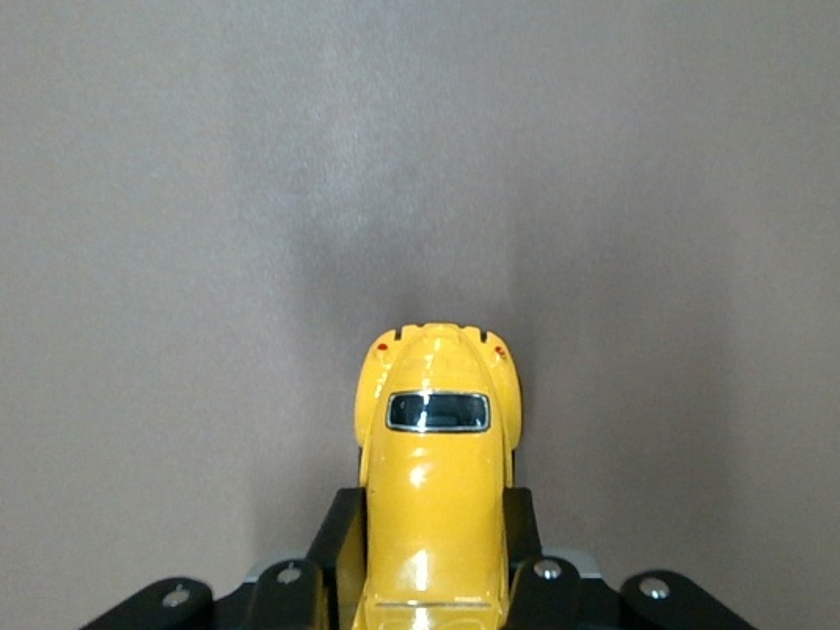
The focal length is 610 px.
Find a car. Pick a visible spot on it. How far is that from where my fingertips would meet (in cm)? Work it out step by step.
Where the fingertips would meet: pixel (434, 517), depth ≈ 16.4 cm
Car: pixel (437, 391), depth ≈ 14.8 cm
Ahead = object depth − fingertip depth = 14.8 − 16.4 = -1.6 cm
Right of the fingertips ≈ 0.2 cm
Down from the fingertips ≈ -3.6 cm
Distance = √(ahead² + right² + down²) = √((-1.6)² + 0.2² + (-3.6)²) = 3.9 cm
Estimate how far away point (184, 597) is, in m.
0.107
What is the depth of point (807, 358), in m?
0.189
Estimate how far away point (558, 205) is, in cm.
18.4
